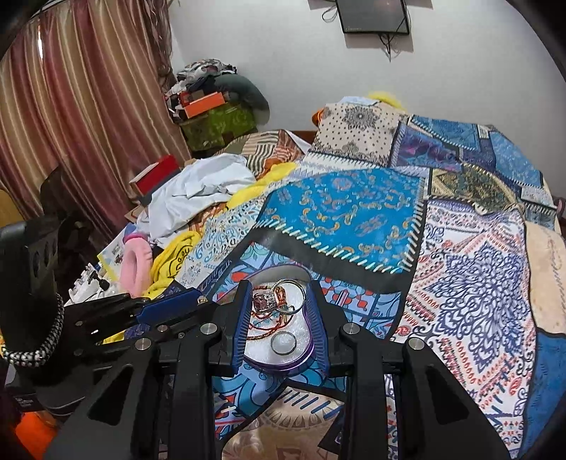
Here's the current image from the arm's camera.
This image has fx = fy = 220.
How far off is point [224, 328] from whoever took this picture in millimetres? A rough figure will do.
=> 81 millimeters
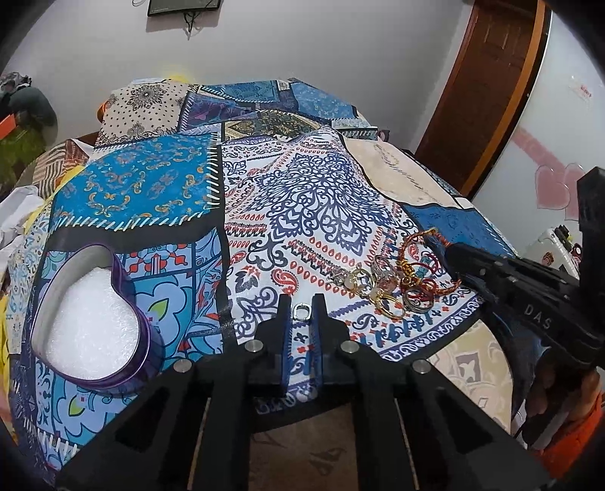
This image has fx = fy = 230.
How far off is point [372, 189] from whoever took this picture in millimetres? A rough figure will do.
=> 240 millimeters
